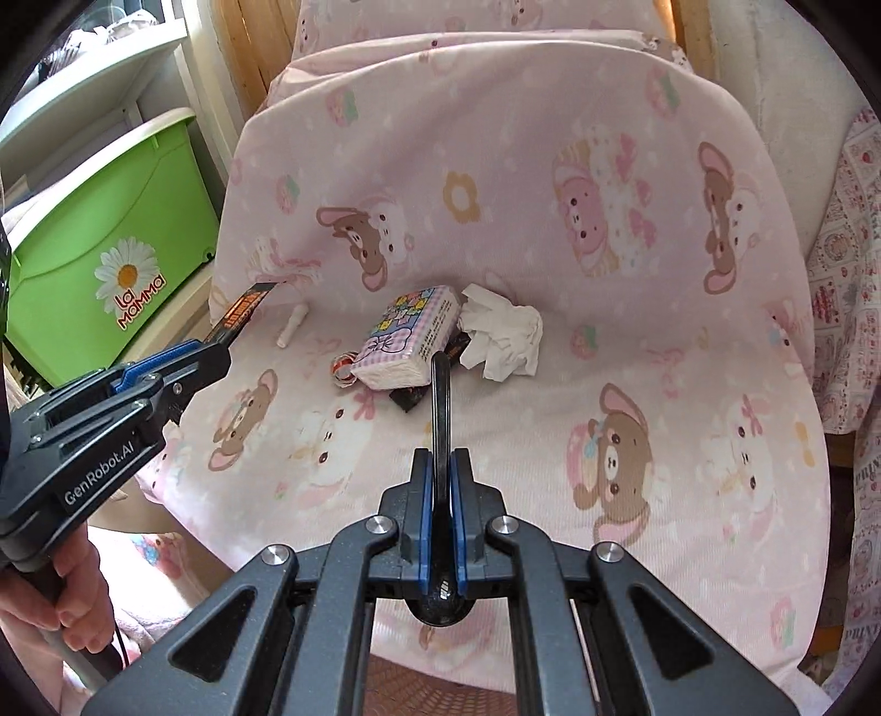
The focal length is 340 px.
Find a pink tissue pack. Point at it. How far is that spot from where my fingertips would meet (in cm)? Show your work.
Where the fingertips would meet: at (443, 464), depth ≈ 12.9 cm
Pink tissue pack: at (417, 324), depth ≈ 20.3 cm
Ahead = object depth - fingertip depth = 20.3 - 12.9 = 7.4 cm
Right of the fingertips ≈ -1.5 cm
Down from the fingertips ≈ -6.5 cm
Total distance = √(ahead² + right² + down²) = √(7.4² + (-1.5)² + (-6.5)²) = 10.0 cm
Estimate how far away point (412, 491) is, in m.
0.094
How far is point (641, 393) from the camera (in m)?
0.185
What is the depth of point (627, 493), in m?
0.149
